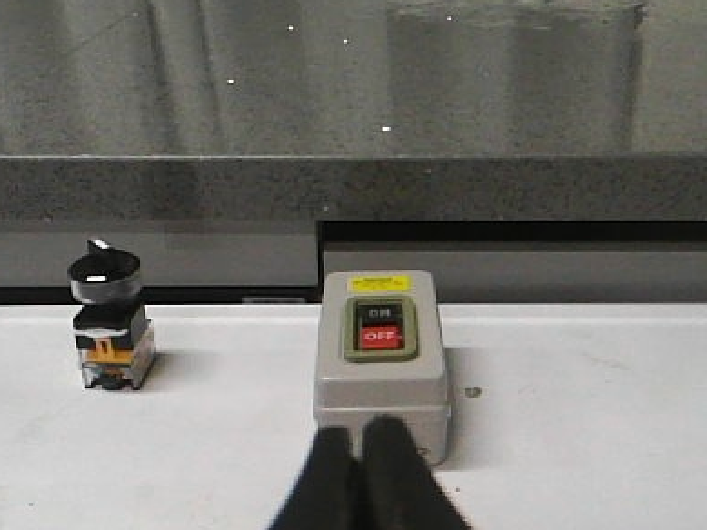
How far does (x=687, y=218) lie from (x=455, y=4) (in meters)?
0.475

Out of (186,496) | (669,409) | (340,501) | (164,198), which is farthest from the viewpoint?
(164,198)

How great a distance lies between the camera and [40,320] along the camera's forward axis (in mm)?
527

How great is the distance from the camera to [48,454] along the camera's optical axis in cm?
41.4

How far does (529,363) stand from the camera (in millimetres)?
472

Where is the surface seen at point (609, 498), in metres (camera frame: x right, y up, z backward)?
(0.107, -0.098, -0.379)

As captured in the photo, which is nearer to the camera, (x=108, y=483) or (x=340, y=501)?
(x=340, y=501)

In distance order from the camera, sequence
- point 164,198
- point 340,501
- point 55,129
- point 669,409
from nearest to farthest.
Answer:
point 340,501 → point 669,409 → point 164,198 → point 55,129

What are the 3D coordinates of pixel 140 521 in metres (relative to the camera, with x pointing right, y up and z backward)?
(-0.088, -0.106, -0.374)

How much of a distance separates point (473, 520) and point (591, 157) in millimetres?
212

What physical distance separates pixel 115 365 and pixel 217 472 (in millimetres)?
88

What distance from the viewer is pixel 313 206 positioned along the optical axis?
501 millimetres

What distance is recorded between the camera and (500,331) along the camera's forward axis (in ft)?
1.651

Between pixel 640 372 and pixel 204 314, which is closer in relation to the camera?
pixel 640 372

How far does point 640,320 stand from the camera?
512mm

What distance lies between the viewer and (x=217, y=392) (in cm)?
45.5

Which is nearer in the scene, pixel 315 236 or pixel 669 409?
pixel 669 409

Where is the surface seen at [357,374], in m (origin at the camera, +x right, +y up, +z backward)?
(0.002, -0.047, -0.380)

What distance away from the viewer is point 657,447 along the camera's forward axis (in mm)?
409

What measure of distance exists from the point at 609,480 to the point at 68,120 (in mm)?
380

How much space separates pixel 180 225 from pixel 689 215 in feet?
0.940

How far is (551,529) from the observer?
364 mm

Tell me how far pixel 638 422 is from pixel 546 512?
3.24 inches
